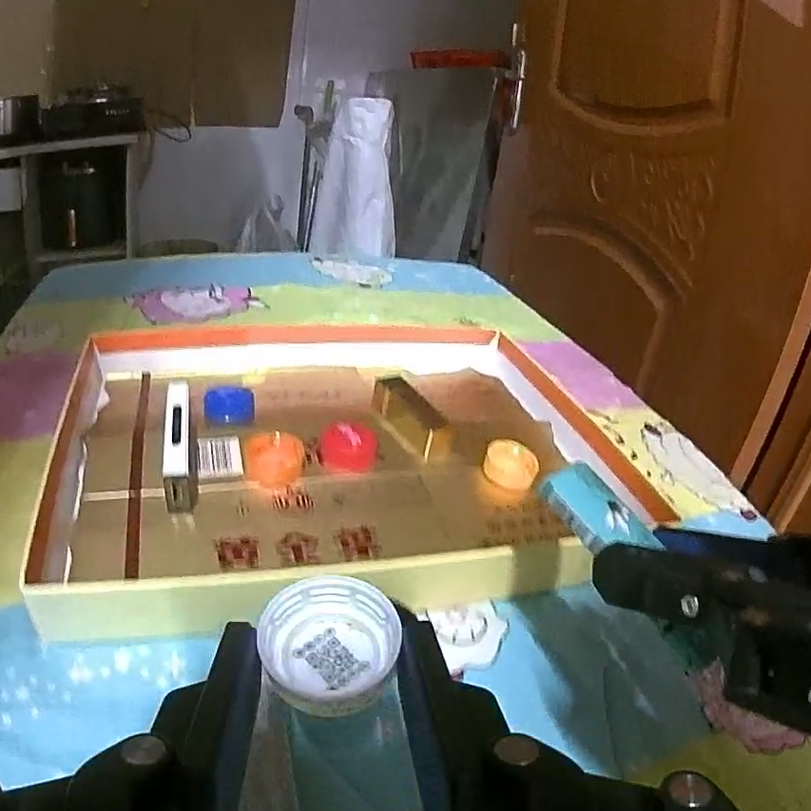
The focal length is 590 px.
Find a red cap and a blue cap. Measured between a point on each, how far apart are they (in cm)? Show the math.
Red cap: pixel (346, 447), depth: about 30.3 cm
Blue cap: pixel (230, 404), depth: about 33.3 cm
Offset across the image: about 7.2 cm
Depth offset = 33.3 - 30.3 = 3.0 cm
Straight-line distance = sqrt(offset across the image^2 + depth offset^2) = sqrt(7.2^2 + 3.0^2) = 7.8 cm
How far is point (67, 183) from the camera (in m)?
1.464
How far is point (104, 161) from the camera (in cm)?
145.9
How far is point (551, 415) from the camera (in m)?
0.361
